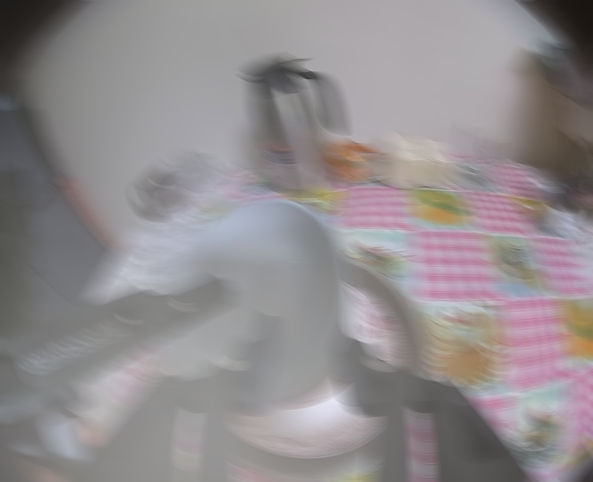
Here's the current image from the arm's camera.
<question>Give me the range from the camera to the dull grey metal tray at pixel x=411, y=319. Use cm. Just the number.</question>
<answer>18.4</answer>
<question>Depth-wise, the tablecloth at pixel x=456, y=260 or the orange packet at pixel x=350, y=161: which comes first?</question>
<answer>tablecloth</answer>
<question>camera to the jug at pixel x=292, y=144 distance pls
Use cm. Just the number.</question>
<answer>36.9</answer>
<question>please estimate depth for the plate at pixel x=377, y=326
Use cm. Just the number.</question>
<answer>20.0</answer>
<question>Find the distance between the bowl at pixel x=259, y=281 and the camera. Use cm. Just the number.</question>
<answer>15.6</answer>
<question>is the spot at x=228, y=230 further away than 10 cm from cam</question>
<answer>Yes.</answer>
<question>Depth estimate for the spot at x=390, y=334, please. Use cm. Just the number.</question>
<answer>18.5</answer>
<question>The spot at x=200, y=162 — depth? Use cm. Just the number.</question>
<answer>55.1</answer>
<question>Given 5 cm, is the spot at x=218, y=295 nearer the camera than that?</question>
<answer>No.</answer>
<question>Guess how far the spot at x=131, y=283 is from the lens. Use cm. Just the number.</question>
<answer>41.6</answer>
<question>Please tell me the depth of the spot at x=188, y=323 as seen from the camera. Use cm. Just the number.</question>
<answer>9.6</answer>
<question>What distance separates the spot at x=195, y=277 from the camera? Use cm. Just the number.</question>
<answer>14.5</answer>
